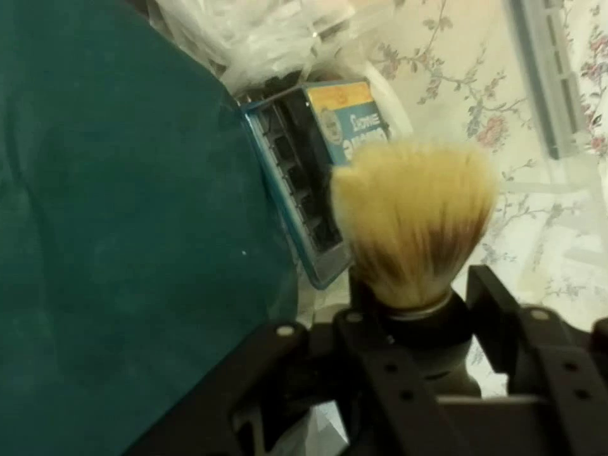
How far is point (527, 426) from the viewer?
0.276ft

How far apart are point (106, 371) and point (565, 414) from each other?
0.141 meters

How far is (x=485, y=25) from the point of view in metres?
0.436

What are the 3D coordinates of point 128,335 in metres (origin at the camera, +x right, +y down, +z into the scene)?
(-0.060, 0.037, 0.164)

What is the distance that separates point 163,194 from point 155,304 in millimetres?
39

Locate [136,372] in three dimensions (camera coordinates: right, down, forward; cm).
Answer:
(-5.8, 5.1, 16.8)

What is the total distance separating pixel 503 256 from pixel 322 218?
0.341 meters

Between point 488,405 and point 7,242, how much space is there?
13.8 cm

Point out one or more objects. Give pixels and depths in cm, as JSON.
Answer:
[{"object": "brush", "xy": [415, 215], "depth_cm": 13.6}]

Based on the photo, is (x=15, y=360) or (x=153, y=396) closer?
(x=15, y=360)

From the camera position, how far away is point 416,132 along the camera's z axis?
0.444 metres

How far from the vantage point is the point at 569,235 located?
1.776 feet

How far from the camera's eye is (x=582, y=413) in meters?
0.077

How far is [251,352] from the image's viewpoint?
108 millimetres

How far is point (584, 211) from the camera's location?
0.541m

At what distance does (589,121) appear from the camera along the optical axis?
51.2 centimetres

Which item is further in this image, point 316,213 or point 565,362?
point 316,213
